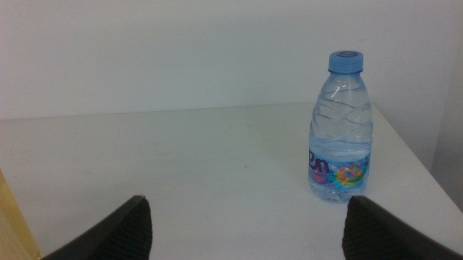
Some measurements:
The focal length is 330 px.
distance left right from fingers to the bottle at column 341, row 123?
[a] left: 106 millimeters
[b] right: 106 millimeters
[b]
How should I move — left/right, up/down — so the gripper aims at the blue cap at column 346, row 60?
[a] right: 102 millimeters; down: 25 millimeters
[b] left: 102 millimeters; up: 25 millimeters
[c] left: 102 millimeters; down: 25 millimeters
[d] right: 102 millimeters; up: 25 millimeters
[d]
How much reach is still needed along the approach axis to get level with the blue cap at column 346, row 60?
[a] 417 millimeters
[b] 112 millimeters
[c] 216 millimeters
[d] 805 millimeters
[c]
How far must the jaws travel forward to reach the level of the bottle at column 341, row 123?
[a] 131 millimeters
[b] 359 millimeters
[c] 217 millimeters
[d] 79 millimeters
[c]
